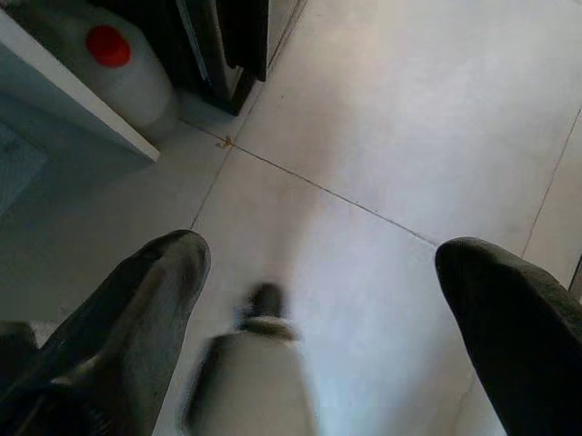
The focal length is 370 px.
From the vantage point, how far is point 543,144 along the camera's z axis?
2.232ft

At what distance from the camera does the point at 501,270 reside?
0.08 meters

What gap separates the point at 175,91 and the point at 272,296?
384mm

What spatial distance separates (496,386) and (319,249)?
560mm

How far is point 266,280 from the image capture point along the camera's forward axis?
2.074 feet

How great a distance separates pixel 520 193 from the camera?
669 mm

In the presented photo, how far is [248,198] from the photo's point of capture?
0.64 m

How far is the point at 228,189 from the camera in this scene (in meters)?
0.64

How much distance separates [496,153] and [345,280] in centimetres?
36.7

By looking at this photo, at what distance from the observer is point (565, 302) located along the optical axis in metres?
0.06

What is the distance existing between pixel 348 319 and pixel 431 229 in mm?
217

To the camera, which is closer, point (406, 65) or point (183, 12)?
point (183, 12)

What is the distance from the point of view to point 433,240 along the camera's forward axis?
25.62 inches

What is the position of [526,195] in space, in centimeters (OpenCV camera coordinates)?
(43.5, -3.9, 66.9)

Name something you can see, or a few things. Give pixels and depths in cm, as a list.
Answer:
- red cap [108,45]: 41.3 cm

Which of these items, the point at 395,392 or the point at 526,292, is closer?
the point at 526,292

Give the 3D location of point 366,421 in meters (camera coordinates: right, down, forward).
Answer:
(0.132, 0.354, 0.631)
